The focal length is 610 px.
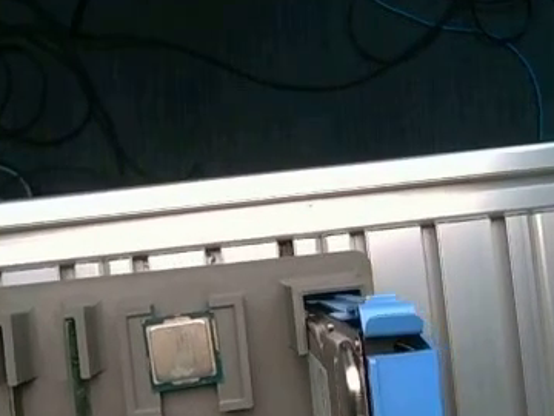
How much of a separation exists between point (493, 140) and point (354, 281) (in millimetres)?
996

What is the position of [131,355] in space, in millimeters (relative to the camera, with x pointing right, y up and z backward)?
(-75, -76, -308)

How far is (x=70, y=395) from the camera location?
28.6 cm

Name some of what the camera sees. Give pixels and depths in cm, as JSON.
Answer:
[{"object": "chip", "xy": [180, 350], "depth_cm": 30.6}]

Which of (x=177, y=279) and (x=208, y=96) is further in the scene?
(x=208, y=96)

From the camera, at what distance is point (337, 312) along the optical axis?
0.751ft

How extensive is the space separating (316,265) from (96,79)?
975mm

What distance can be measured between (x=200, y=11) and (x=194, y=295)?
990 mm

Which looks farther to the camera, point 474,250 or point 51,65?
point 51,65

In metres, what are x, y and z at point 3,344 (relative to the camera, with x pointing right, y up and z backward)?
(-0.137, -0.068, -0.298)

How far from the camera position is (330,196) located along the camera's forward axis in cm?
34.0

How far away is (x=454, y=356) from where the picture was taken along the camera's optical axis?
1.087 feet

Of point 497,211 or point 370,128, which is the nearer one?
point 497,211

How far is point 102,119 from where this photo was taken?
117.8 centimetres

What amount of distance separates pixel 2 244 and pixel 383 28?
3.384 feet

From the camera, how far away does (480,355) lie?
332mm

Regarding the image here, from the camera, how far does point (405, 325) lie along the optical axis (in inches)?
6.64

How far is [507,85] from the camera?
122.1cm
